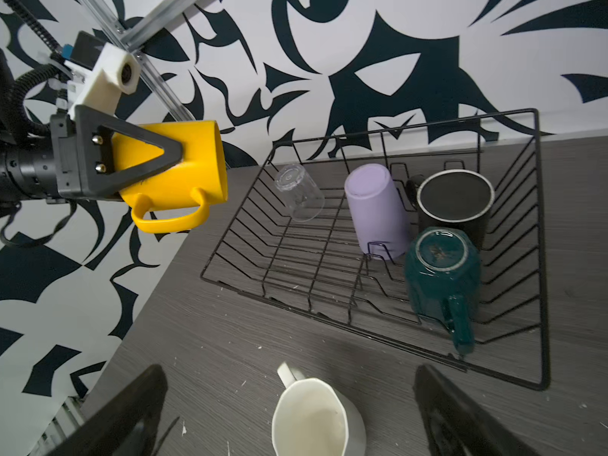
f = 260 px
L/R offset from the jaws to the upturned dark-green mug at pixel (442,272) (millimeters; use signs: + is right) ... 145
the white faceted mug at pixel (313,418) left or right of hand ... right
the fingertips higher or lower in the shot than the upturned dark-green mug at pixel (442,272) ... lower
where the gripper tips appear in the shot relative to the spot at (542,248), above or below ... below
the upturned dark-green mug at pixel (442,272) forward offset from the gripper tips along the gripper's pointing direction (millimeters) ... 147
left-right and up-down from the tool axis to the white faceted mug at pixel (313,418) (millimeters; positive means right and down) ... 23, 259
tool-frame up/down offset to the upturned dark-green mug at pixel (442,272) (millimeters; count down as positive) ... 60
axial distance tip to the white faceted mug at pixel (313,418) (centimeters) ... 13
